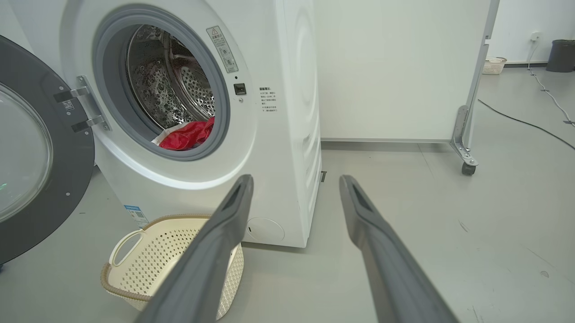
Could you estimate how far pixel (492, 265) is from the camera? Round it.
Approx. 54 cm.

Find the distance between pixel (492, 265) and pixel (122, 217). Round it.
Approx. 127 cm.

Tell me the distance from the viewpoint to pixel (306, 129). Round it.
Approx. 61 cm.

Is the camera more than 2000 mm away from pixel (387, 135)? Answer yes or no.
No.

